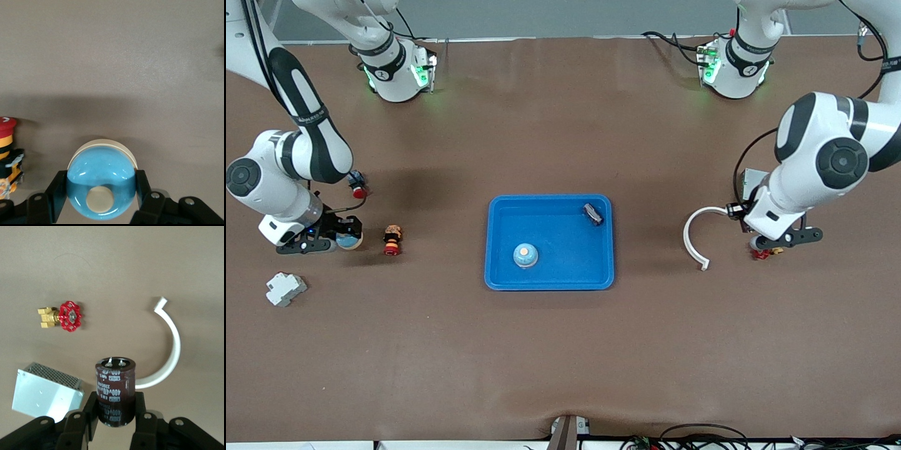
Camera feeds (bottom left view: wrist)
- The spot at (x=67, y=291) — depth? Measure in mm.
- That's 329 mm.
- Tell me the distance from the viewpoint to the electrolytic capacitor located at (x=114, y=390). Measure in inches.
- Close to 4.8 in.
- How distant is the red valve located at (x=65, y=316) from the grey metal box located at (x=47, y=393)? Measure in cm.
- It comes to 16.0 cm.
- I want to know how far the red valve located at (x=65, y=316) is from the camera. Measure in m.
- It's about 0.297 m away.
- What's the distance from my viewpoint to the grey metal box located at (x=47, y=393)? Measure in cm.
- Approximately 35.5 cm.
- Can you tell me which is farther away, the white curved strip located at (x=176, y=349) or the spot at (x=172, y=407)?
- The spot at (x=172, y=407) is further.
